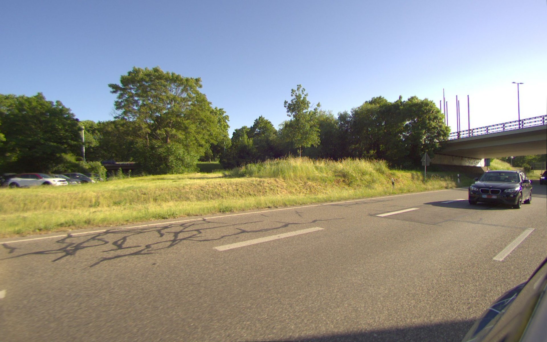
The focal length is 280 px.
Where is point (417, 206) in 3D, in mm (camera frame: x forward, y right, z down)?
(11427, 5966, 1502)

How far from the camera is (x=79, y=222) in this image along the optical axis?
7431 mm

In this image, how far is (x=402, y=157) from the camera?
148 feet

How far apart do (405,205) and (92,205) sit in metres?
12.5

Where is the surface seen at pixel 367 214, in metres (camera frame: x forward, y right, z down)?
(9.33, 3.24, 1.48)

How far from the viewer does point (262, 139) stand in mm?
66917

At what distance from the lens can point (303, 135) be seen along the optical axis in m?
26.1

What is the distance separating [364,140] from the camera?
50.5 metres

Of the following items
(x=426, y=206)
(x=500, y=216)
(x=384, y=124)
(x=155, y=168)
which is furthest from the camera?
(x=384, y=124)

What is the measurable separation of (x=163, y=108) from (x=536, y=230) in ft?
135

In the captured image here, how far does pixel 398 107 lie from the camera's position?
48.4 m

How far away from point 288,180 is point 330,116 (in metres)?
35.2

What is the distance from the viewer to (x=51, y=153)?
1565 inches

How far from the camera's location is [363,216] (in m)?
9.01

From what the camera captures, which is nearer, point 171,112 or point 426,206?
point 426,206

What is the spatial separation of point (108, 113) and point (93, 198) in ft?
111

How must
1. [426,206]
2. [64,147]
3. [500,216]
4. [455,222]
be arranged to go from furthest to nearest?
[64,147]
[426,206]
[500,216]
[455,222]

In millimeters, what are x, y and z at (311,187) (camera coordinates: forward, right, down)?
(19036, 2807, 1275)

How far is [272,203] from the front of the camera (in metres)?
11.8

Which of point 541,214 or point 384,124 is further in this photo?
point 384,124

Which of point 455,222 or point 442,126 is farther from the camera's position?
point 442,126

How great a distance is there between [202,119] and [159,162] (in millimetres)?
8818

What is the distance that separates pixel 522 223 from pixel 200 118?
43397 mm
